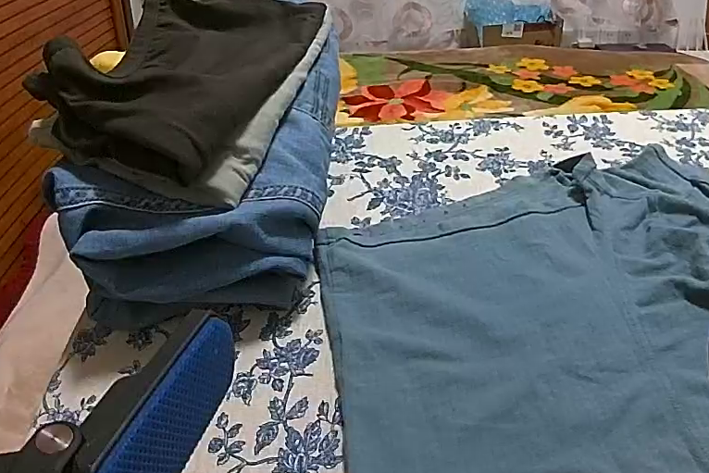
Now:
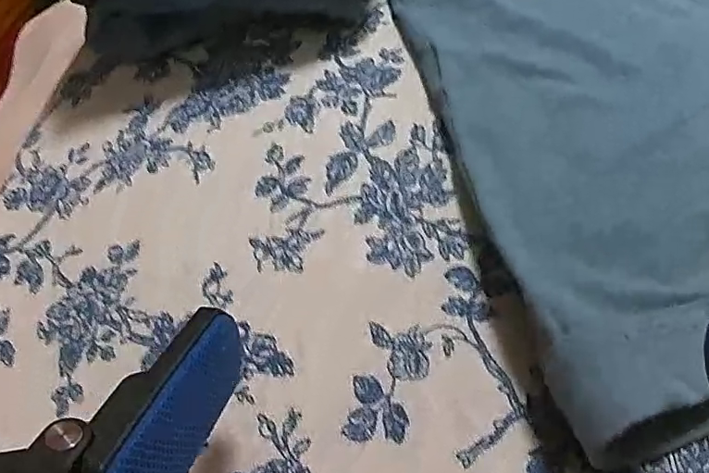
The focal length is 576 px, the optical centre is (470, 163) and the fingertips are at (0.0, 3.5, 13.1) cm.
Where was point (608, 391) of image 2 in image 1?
out of view
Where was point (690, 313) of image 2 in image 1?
out of view
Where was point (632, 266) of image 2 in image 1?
out of view
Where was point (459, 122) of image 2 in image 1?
[350, 403]
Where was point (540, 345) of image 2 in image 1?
out of view
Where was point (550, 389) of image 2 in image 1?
out of view
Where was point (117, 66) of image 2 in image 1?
[113, 331]
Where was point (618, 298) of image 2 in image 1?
out of view
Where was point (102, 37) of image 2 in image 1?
[98, 311]
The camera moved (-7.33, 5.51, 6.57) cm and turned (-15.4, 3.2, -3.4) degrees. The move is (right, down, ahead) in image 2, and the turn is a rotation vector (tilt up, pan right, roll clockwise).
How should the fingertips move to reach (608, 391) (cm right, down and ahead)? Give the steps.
Match in image 1: out of view, so can't triangulate
Depth by eye ≈ 12.5 cm
Right of the camera ≈ 3.3 cm
Down from the camera ≈ 5.4 cm
Offset = (right, down, depth) − fingertips = (3.3, 5.4, 12.5) − (0.0, 3.5, 13.1) = (3.3, 1.9, -0.6) cm
Would the fingertips close on that exact spot? maybe
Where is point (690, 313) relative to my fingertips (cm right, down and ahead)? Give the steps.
Match in image 1: out of view, so can't triangulate
Depth by eye ≈ 15.1 cm
Right of the camera ≈ 6.2 cm
Down from the camera ≈ 4.3 cm
Offset = (right, down, depth) − fingertips = (6.2, 4.3, 15.1) − (0.0, 3.5, 13.1) = (6.2, 0.8, 2.0) cm
Would the fingertips close on that exact spot? no
